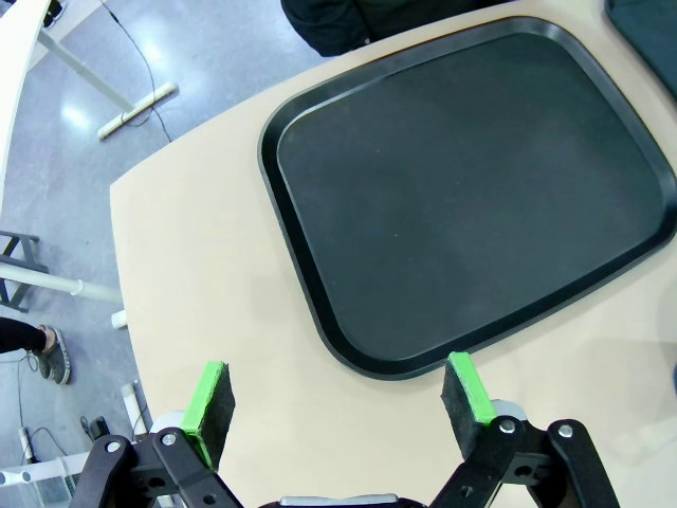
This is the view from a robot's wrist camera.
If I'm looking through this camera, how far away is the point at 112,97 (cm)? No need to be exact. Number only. 147
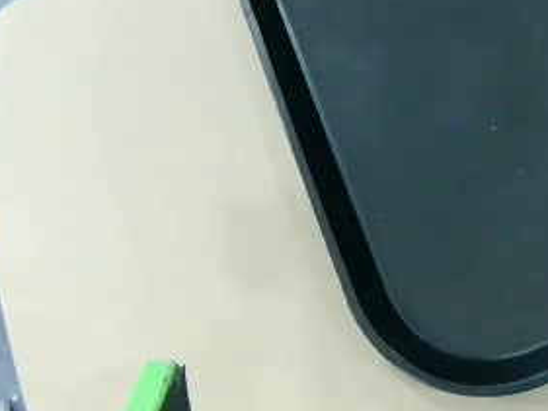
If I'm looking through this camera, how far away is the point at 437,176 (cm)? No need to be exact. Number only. 29
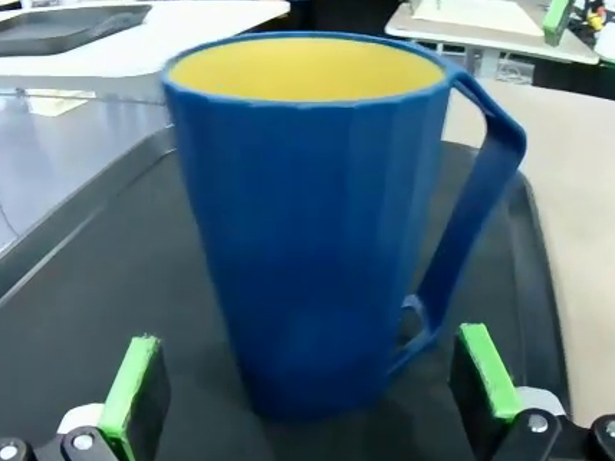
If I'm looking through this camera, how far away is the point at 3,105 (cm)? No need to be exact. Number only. 316
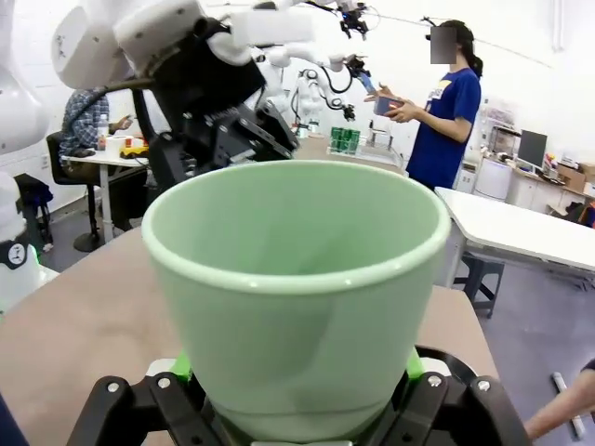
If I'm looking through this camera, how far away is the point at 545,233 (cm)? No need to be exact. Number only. 92
